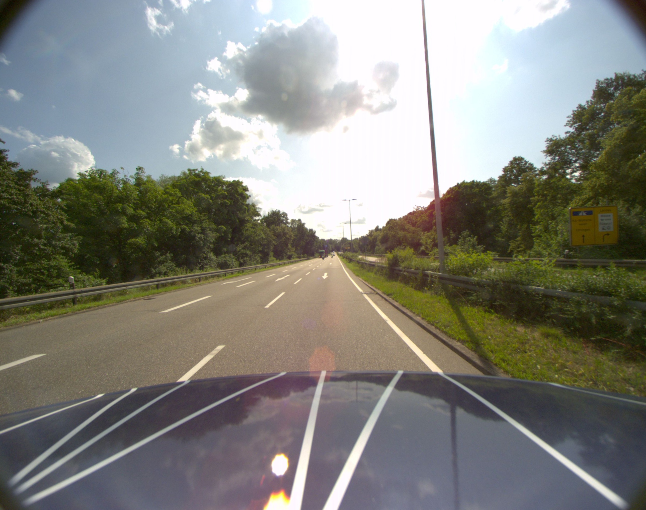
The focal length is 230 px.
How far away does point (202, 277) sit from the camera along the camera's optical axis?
648 inches

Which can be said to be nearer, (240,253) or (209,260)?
(209,260)

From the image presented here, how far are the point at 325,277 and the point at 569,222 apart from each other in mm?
14793

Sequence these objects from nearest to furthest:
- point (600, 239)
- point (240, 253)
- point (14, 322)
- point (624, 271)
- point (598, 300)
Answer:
point (598, 300)
point (14, 322)
point (624, 271)
point (600, 239)
point (240, 253)

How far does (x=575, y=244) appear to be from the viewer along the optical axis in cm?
1317

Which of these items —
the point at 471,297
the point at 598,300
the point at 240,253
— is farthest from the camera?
the point at 240,253

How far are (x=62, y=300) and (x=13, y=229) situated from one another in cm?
553

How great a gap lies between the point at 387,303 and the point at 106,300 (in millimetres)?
12267

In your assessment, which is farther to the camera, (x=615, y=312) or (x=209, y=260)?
(x=209, y=260)

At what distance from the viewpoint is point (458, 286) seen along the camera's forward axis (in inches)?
235

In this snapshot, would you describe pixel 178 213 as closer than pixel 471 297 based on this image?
No

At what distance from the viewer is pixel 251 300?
9.21 m

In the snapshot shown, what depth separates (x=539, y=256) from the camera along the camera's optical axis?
15.5 m

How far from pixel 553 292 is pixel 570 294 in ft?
1.20

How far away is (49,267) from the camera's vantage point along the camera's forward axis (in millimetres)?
10021

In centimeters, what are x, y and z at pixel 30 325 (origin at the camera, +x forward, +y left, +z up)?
(677, 876, -204)

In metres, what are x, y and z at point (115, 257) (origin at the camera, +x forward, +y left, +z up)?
(17.00, 15.66, 0.01)

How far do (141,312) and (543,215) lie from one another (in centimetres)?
3411

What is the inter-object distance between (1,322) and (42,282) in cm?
378

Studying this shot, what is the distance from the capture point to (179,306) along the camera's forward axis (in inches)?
352

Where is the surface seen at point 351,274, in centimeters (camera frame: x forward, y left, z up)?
(1838, -217, -139)

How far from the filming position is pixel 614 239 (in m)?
13.2

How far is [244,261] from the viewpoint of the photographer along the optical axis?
3378 centimetres
